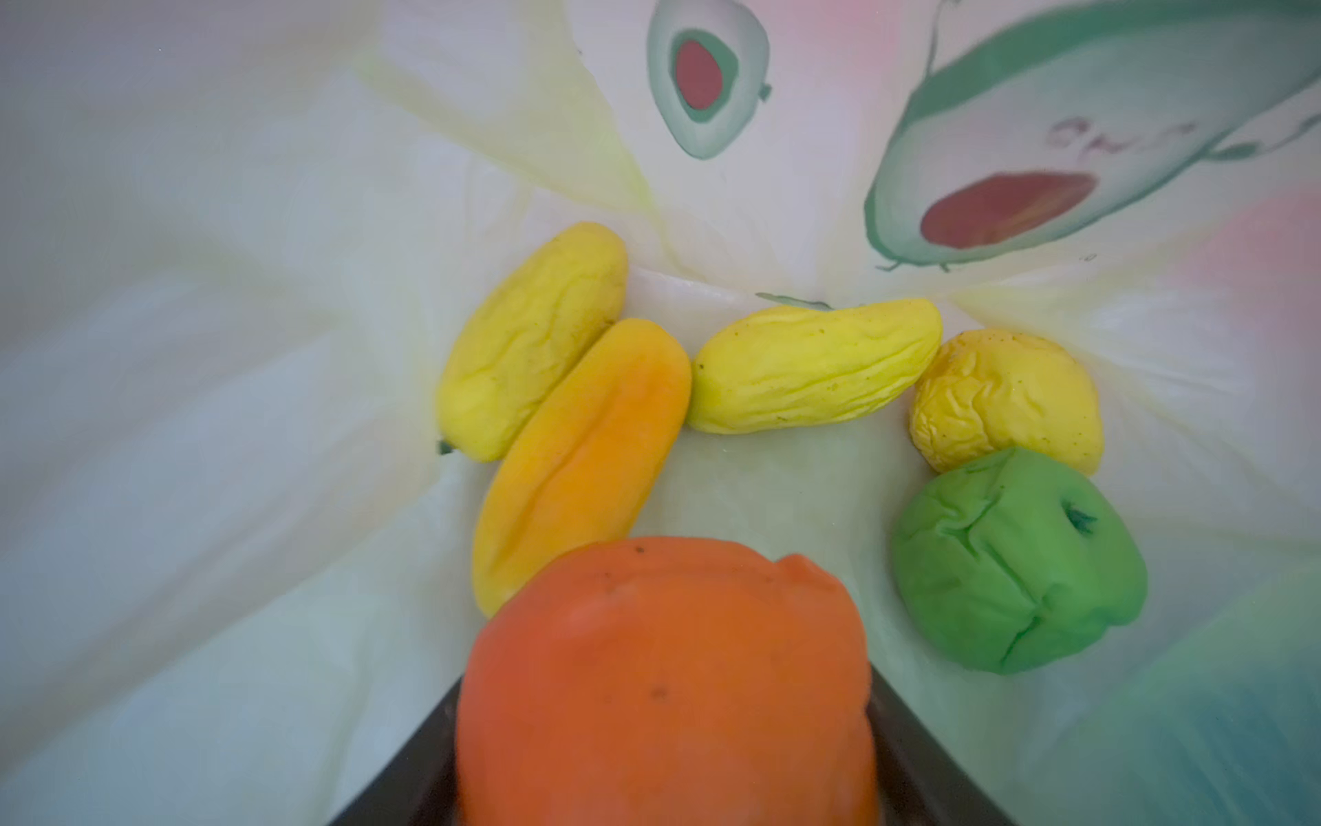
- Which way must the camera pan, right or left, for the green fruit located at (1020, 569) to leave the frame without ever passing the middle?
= left
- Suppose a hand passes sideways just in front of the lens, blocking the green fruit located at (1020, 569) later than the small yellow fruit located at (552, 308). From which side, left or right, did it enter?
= left
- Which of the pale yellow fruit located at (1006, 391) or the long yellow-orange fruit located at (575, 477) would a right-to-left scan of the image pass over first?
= the pale yellow fruit
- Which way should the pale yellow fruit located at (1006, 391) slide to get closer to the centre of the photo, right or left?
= left
